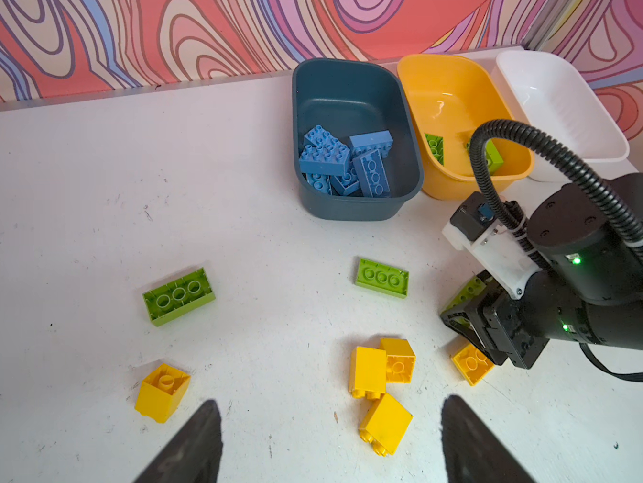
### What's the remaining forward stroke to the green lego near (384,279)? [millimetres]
270

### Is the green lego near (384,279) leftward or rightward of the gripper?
right

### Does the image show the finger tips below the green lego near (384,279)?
yes

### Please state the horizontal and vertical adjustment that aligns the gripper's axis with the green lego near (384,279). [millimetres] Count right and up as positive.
(73, -133)

